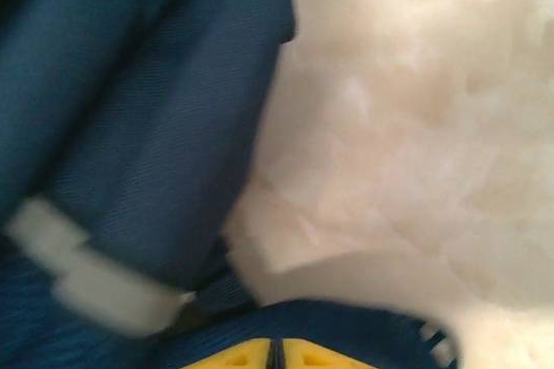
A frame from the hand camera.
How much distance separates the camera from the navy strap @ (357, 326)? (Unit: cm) 13.9
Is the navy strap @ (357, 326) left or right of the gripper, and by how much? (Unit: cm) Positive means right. 2.8
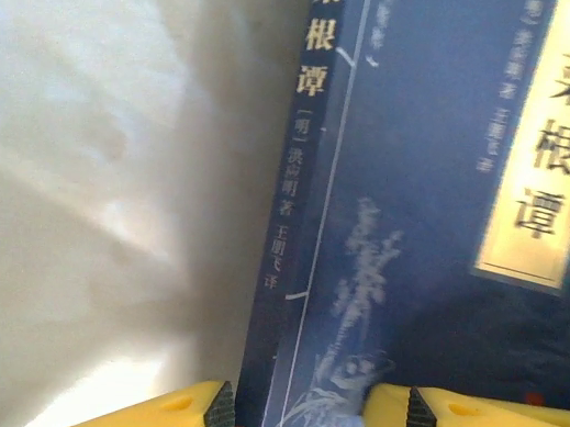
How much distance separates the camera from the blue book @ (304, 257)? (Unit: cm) 9.3
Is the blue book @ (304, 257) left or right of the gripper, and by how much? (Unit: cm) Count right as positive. -0.4
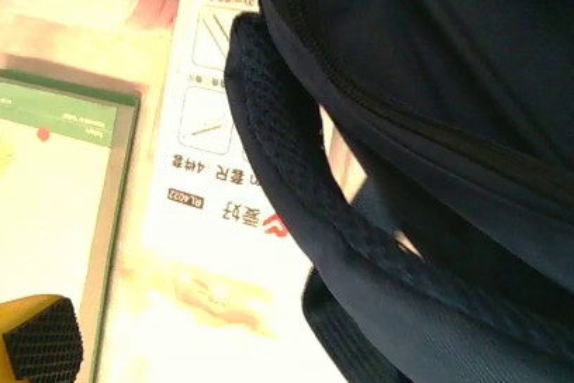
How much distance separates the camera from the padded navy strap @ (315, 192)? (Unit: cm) 13.5
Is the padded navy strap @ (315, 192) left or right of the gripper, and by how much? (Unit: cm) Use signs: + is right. -0.7
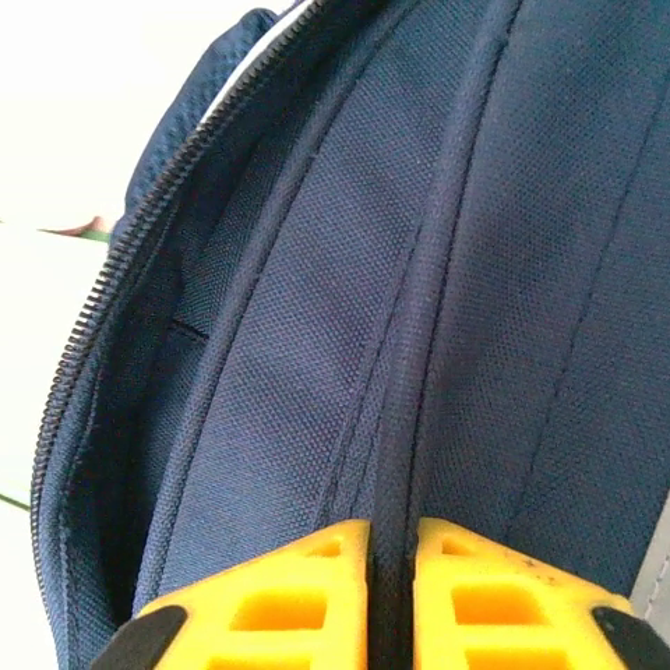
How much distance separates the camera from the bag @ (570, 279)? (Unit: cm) 9.9
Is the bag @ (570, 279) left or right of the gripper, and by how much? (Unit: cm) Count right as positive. 3.2
